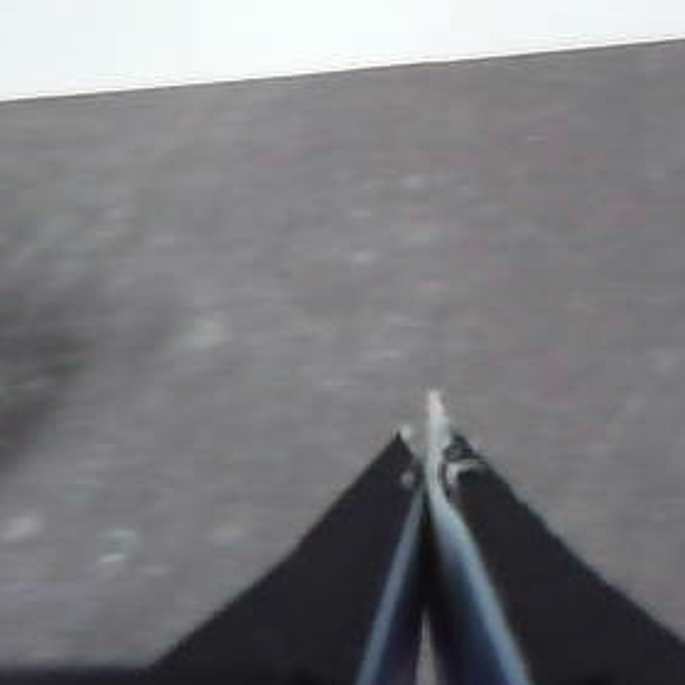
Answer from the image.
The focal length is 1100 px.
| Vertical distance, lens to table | 26.1 cm |
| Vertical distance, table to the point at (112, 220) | 0.0 cm |
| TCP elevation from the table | 17.5 cm |
